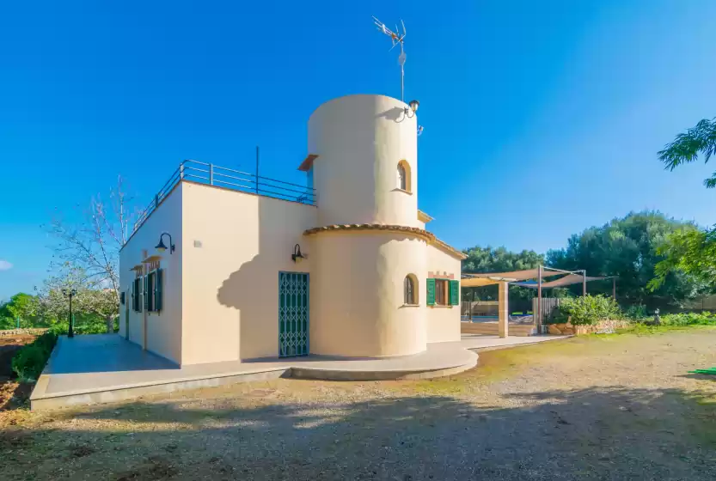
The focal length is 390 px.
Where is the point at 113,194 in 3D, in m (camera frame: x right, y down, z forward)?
(-13.95, -2.63, 22.42)

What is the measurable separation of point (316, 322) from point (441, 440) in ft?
20.6

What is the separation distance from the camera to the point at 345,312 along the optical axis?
10180 mm

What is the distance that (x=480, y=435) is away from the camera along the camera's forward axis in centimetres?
487

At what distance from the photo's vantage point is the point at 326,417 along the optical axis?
564 centimetres

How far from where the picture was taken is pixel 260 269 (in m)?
9.91

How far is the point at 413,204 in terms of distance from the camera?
1169cm

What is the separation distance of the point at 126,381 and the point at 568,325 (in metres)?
17.0

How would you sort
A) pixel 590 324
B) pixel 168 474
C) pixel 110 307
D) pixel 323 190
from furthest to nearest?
pixel 110 307, pixel 590 324, pixel 323 190, pixel 168 474

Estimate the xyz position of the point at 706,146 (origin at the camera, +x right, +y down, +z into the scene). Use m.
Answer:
(4.40, -1.19, 4.95)

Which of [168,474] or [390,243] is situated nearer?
[168,474]

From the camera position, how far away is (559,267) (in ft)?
110

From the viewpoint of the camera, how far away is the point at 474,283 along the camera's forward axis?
58.6ft

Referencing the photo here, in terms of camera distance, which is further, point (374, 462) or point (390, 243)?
point (390, 243)

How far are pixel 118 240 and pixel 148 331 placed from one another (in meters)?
13.4

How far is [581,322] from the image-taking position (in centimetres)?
1769

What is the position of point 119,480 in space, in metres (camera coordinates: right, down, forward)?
(-2.22, 2.24, 3.65)

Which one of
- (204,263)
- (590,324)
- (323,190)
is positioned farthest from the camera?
(590,324)

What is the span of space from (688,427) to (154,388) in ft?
26.9

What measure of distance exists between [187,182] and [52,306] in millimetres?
19307

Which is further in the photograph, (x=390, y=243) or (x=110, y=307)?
(x=110, y=307)

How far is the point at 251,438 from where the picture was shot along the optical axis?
478 centimetres

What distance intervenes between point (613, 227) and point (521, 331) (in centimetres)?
1918
